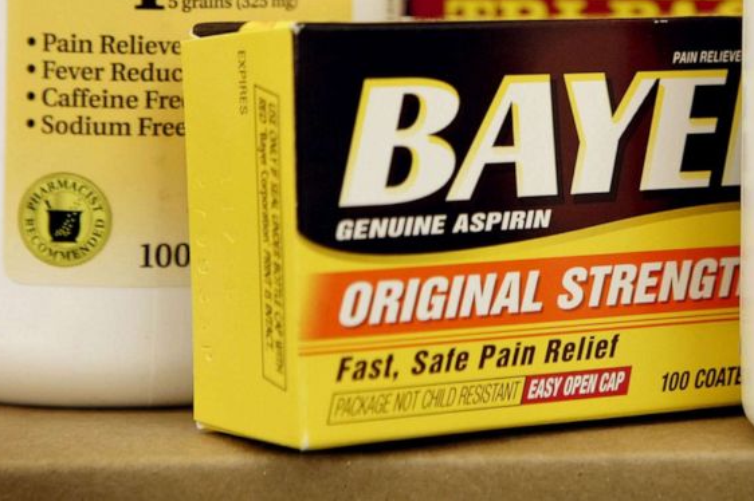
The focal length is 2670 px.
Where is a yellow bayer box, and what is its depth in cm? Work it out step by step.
Position in the image: (462, 223)
Opposite edges: (192, 247), (735, 202)
Apparent size = √((735 - 192)² + (247 - 202)²) = 545 px
Real size ≈ 7.2 cm
Depth = focal length × real size / apparent size = 2670 × 7.2 / 545 = 35.3 cm
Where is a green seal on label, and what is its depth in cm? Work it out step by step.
Position in the image: (65, 220)
Opposite edges: (44, 176), (83, 263)
Apparent size = √((83 - 44)² + (263 - 176)²) = 95 px
Real size ≈ 1.3 cm
Depth = focal length × real size / apparent size = 2670 × 1.3 / 95 = 36.5 cm
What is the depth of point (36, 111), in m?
0.372
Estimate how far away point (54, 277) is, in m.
0.372
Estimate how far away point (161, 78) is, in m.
0.372
